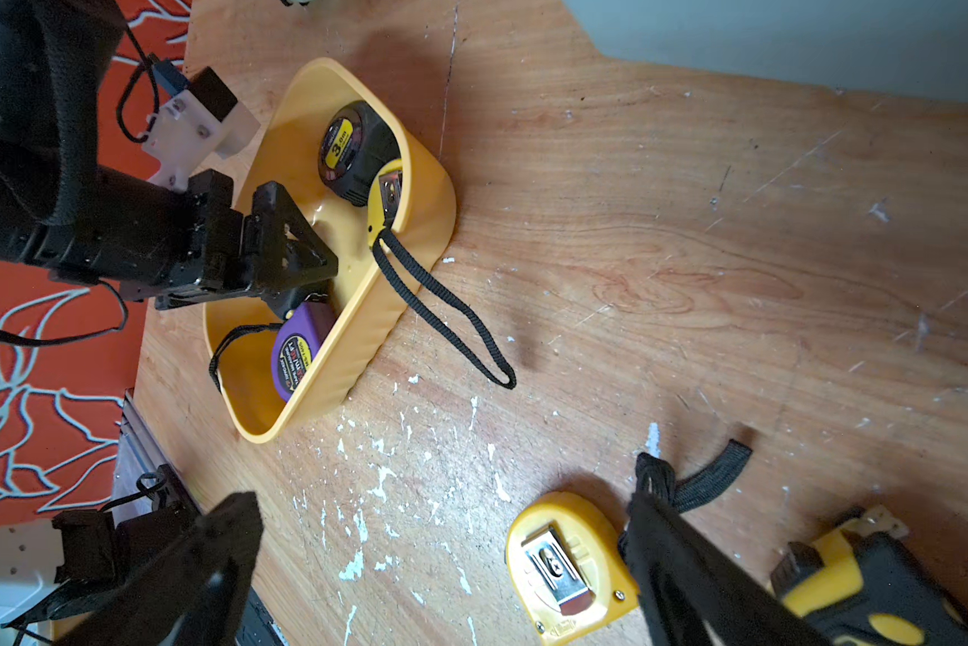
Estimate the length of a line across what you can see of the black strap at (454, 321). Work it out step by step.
Actual size ≈ 11.0 cm
Edge pixels: (374, 242), (516, 383)
Size in the image = √((516 - 374)² + (383 - 242)²) = 200 px
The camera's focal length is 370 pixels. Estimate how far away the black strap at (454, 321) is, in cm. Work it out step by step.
Distance from the camera = focal length · actual size / size in the image = 370 · 11.0 / 200 = 20.4 cm
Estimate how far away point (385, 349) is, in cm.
29.1
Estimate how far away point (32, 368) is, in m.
0.563
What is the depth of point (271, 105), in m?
0.414
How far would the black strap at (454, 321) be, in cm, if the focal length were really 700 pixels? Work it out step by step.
Distance from the camera = focal length · actual size / size in the image = 700 · 11.0 / 200 = 38.5 cm
